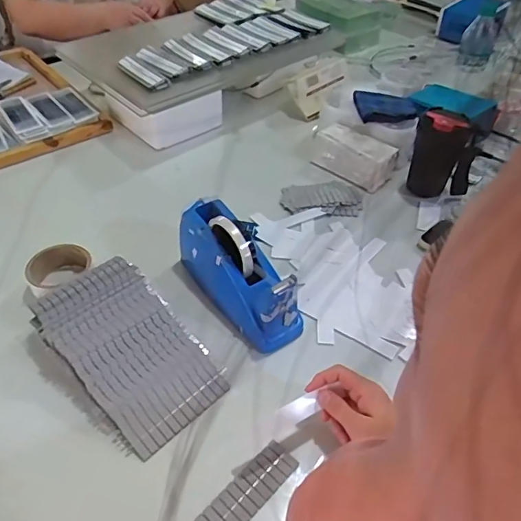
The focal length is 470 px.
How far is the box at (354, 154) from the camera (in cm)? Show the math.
Edge pixels: (316, 134), (394, 167)
Physical size ≈ 15.8 cm
Apparent size = √((394 − 316)² + (167 − 134)²) = 85 px
Depth = focal length × physical size ÷ apparent size = 470 × 15.8 ÷ 85 = 87.4 cm
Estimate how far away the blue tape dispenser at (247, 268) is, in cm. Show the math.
Edge pixels: (187, 208), (295, 339)
Physical size ≈ 22.6 cm
Apparent size = √((295 − 187)² + (339 − 208)²) = 170 px
Depth = focal length × physical size ÷ apparent size = 470 × 22.6 ÷ 170 = 62.5 cm
